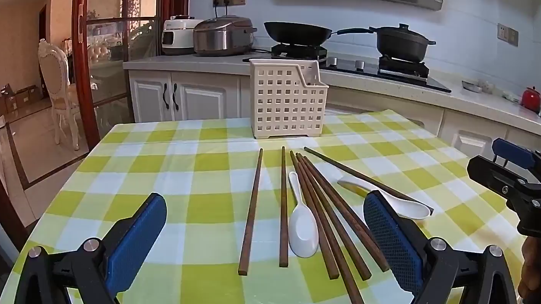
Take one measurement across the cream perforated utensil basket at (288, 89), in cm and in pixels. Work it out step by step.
Real size: about 14.6 cm
Edge pixels: (251, 98), (326, 97)
Apparent size = sqrt((326 - 251)^2 + (98 - 97)^2) = 75 px
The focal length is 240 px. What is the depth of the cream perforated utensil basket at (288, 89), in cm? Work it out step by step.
Depth = focal length * real size / apparent size = 240 * 14.6 / 75 = 46.7 cm
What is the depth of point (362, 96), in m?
0.700
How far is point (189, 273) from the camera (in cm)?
18.2
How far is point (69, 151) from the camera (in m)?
1.727
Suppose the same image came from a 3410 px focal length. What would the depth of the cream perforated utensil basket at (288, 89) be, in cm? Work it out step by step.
Depth = focal length * real size / apparent size = 3410 * 14.6 / 75 = 663.8 cm
